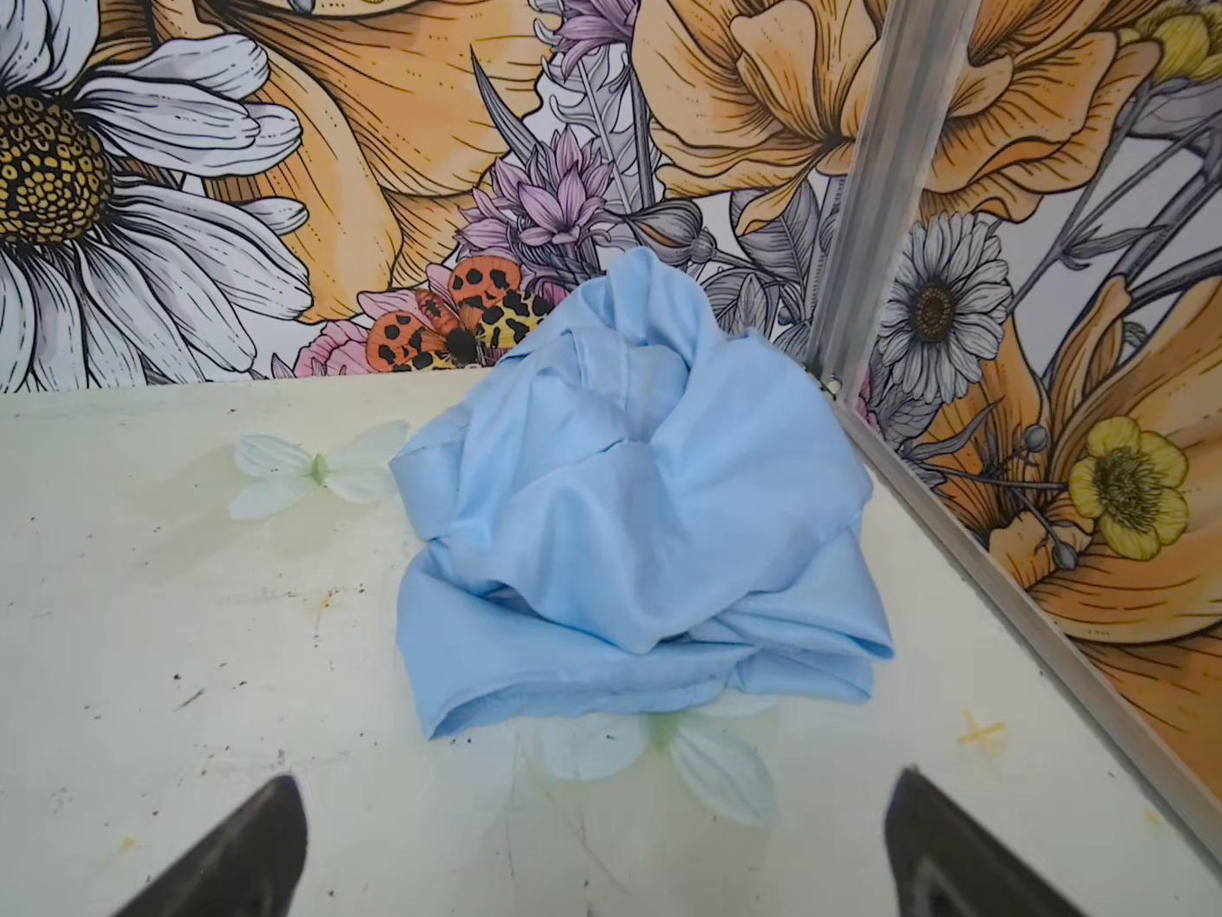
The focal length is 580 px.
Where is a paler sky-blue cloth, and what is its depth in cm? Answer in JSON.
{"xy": [637, 492], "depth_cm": 22.1}
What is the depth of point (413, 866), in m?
0.189
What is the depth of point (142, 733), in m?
0.221
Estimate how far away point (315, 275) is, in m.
0.422
